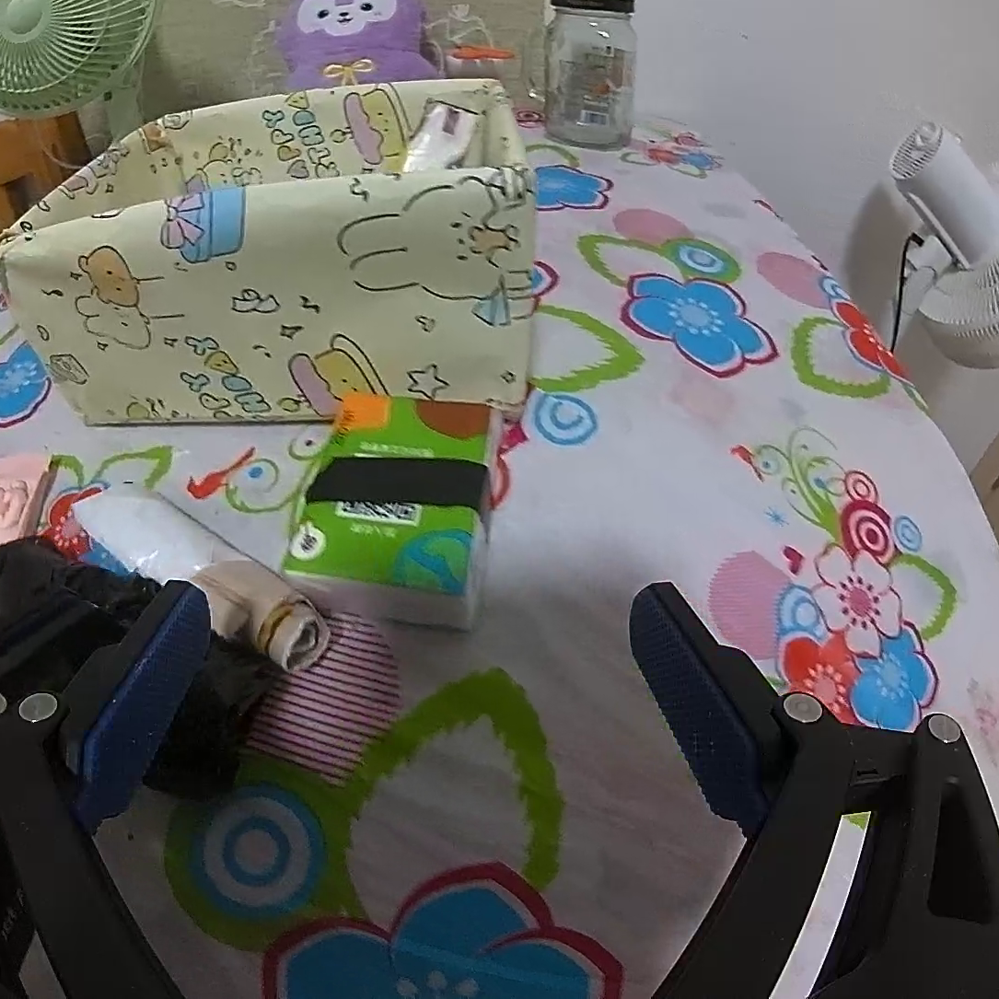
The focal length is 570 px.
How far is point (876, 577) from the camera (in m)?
0.146
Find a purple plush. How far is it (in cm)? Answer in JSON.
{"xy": [354, 24], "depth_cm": 39.6}
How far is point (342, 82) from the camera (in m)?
0.411
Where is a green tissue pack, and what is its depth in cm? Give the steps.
Position in the image: (394, 518)
Opposite edges: (305, 497), (485, 518)
Size in pixels = sqrt((485 - 305)^2 + (518 - 497)^2) = 181 px
Actual size ≈ 5.2 cm
Depth = focal length * actual size / size in pixels = 570 * 5.2 / 181 = 16.4 cm
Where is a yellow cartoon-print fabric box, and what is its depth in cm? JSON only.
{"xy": [250, 261], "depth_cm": 15.9}
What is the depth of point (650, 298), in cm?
26.4
